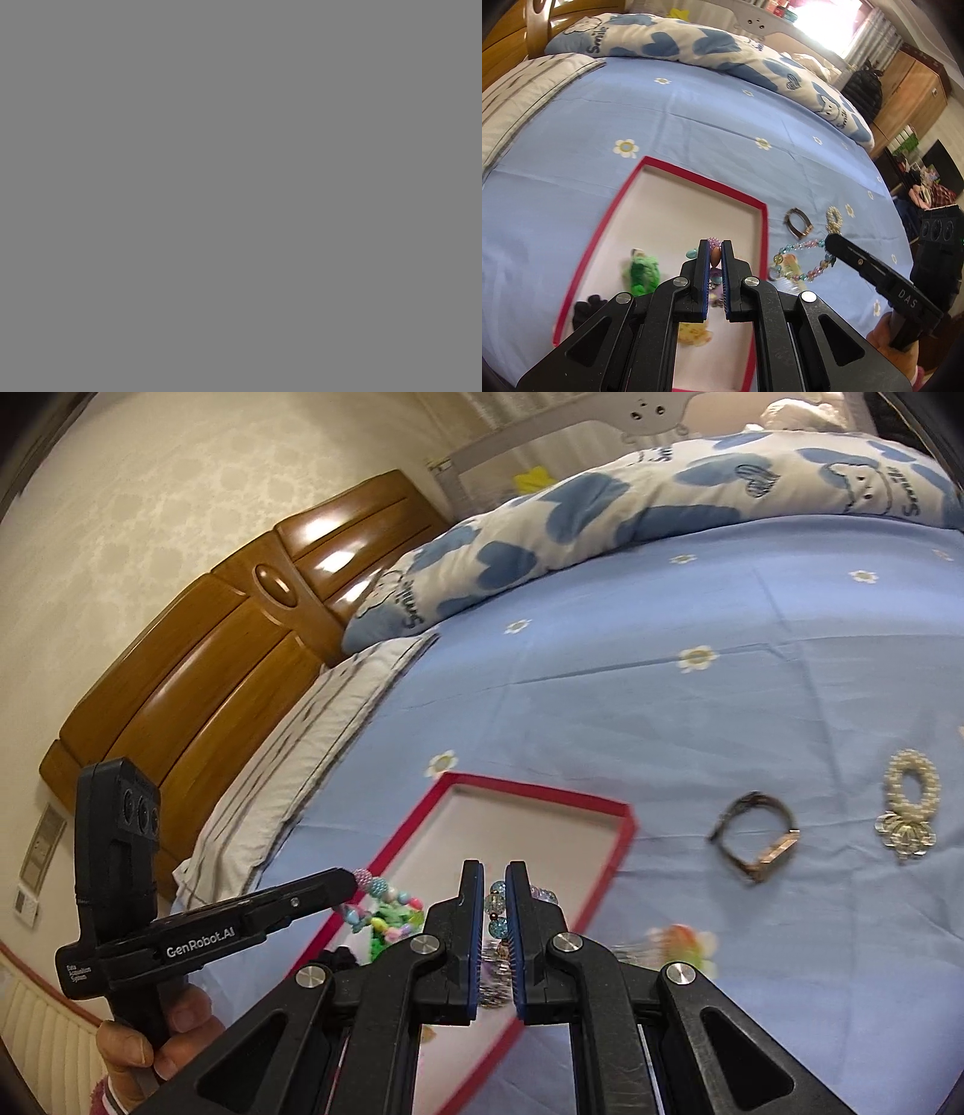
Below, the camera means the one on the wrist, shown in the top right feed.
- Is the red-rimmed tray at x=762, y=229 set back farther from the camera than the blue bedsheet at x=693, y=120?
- No.
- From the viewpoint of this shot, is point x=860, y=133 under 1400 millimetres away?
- Yes.
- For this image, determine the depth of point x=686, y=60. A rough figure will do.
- 588 millimetres.
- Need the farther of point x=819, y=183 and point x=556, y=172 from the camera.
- Point x=819, y=183.
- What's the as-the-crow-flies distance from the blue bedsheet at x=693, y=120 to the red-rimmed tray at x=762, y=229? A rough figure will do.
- 280 millimetres.
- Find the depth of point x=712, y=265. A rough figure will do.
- 118 millimetres.
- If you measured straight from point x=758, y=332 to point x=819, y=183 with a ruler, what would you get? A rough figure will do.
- 485 millimetres.
